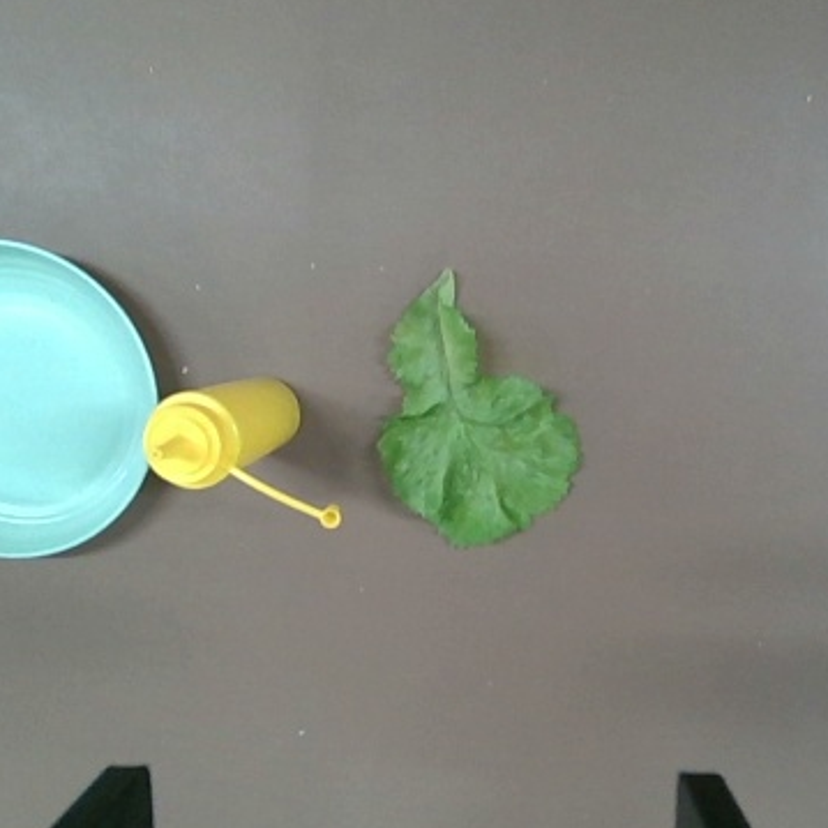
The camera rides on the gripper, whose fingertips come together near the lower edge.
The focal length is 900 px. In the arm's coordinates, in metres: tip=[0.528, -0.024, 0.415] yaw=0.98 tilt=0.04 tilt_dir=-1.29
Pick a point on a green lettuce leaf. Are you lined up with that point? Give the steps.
Green lettuce leaf: pixel (478, 427)
Going straight down, the gripper lands at: (474, 466)
Gap right in the picture ≈ 0.003 m
Gap up in the picture ≈ 0.025 m
Picture right, in the arm's axes = (cos(yaw), sin(yaw)) = (cos(0.98), sin(0.98)) = (0.557, 0.830)
Picture up, in the arm's axes = (-sin(yaw), cos(yaw)) = (-0.830, 0.557)
Move = gap right · picture right + gap up · picture up = 0.003 · (0.557, 0.830) + 0.025 · (-0.830, 0.557) = (-0.019, 0.016) m
Target = tip + move = (0.528, -0.024) + (-0.019, 0.016) = (0.509, -0.008) m
Length of the move = √((-0.019)² + 0.016²) = 0.025 m
Lined up (within 0.02 m)? 0.025 ≥ 0.02, so no
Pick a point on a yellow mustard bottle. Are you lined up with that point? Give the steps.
Yellow mustard bottle: pixel (217, 432)
Going straight down, the gripper lands at: (474, 466)
Gap right in the picture ≈ -0.119 m
Gap up in the picture ≈ 0.038 m
Picture right, in the arm's axes = (cos(yaw), sin(yaw)) = (cos(0.98), sin(0.98)) = (0.557, 0.830)
Picture up, in the arm's axes = (-sin(yaw), cos(yaw)) = (-0.830, 0.557)
Move = gap right · picture right + gap up · picture up = -0.119 · (0.557, 0.830) + 0.038 · (-0.830, 0.557) = (-0.098, -0.078) m
Target = tip + move = (0.528, -0.024) + (-0.098, -0.078) = (0.430, -0.102) m
Length of the move = √((-0.098)² + (-0.078)²) = 0.125 m
Lined up (within 0.02 m)? 0.125 ≥ 0.02, so no
